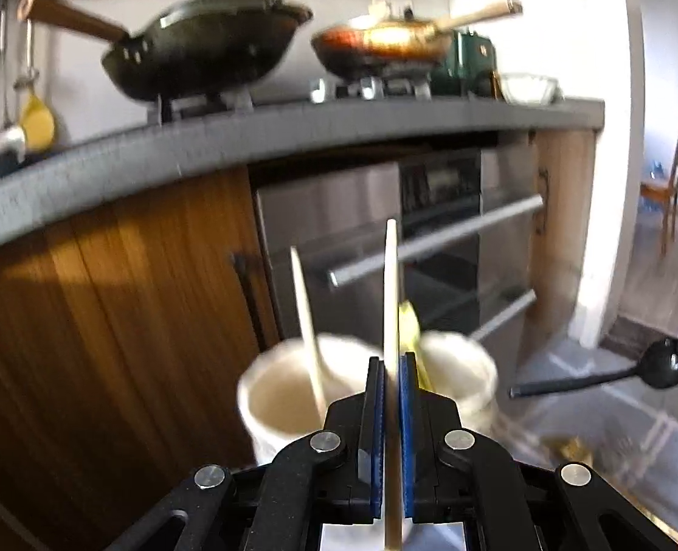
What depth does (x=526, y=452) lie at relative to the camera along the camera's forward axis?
280 mm

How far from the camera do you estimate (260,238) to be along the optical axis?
397 mm

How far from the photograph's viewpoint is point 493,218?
56.2cm

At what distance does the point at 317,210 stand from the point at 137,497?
0.430 m

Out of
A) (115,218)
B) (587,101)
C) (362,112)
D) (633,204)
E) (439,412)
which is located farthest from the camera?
(633,204)

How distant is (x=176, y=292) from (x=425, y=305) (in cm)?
38.7

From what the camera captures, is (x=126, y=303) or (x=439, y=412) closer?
(x=439, y=412)

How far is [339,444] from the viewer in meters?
0.077

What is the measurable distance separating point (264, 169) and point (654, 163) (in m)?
3.551

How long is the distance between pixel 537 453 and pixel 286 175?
0.386 meters

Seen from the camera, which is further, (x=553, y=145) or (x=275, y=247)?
(x=553, y=145)

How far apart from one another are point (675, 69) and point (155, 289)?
378.2cm

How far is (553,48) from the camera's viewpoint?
2.812 ft

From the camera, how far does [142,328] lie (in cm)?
33.8

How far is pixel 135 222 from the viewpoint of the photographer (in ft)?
1.011

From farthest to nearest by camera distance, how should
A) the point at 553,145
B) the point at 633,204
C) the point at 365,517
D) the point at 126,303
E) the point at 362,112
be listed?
the point at 633,204
the point at 553,145
the point at 362,112
the point at 126,303
the point at 365,517

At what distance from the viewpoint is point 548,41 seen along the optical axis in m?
0.859

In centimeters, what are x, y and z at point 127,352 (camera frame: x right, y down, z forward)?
(-21.8, 7.6, 33.3)

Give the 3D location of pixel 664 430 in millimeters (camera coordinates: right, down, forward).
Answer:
(317, 160, 243)

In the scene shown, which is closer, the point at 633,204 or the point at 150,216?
the point at 150,216

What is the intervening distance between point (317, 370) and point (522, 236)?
65.9 cm

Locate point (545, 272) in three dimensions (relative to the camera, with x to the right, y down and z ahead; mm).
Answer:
(520, -7, 847)

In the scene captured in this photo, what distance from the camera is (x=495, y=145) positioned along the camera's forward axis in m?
0.668
